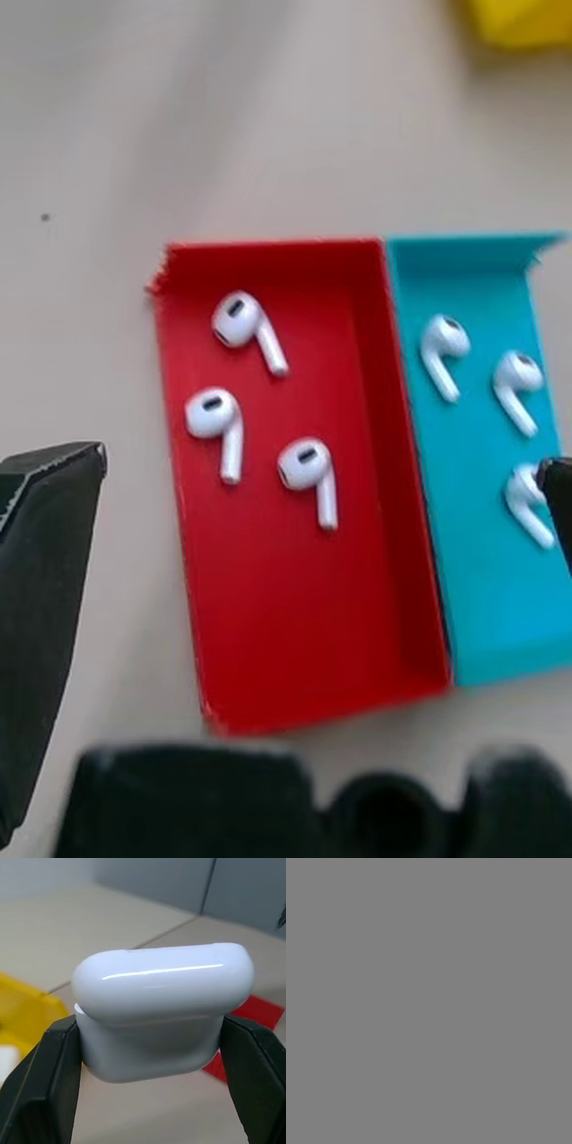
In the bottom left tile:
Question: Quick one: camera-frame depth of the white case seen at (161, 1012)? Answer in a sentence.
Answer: The white case seen at (161, 1012) appears at a camera distance of 7.3 cm.

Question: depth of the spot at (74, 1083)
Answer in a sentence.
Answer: The z-distance from the camera to the spot at (74, 1083) is 7.9 cm.

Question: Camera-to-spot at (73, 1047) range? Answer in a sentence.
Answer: The scene depth at the spot at (73, 1047) is 8.1 cm.

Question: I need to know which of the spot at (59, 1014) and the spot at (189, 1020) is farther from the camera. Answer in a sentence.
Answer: Between the spot at (59, 1014) and the spot at (189, 1020), the object deeper in the scene is the spot at (59, 1014).

